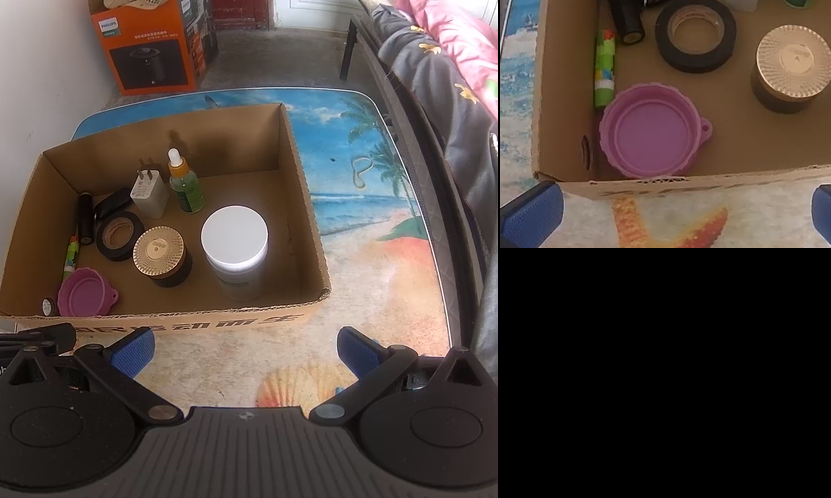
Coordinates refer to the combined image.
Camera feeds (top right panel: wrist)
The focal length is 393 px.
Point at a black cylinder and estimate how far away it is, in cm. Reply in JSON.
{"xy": [622, 2], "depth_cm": 30.6}
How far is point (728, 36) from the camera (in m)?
0.301
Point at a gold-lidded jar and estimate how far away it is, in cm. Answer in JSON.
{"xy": [793, 67], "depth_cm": 26.0}
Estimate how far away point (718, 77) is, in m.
0.304
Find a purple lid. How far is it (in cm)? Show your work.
Pixel: (652, 131)
Edges: (612, 101), (690, 164)
Apparent size = sqrt((690 - 612)**2 + (164 - 101)**2) = 100 px
Physical size ~ 7.1 cm
Depth = focal length * physical size / apparent size = 393 * 7.1 / 100 = 27.9 cm
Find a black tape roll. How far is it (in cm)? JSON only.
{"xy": [695, 33], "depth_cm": 31.4}
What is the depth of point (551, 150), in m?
0.191
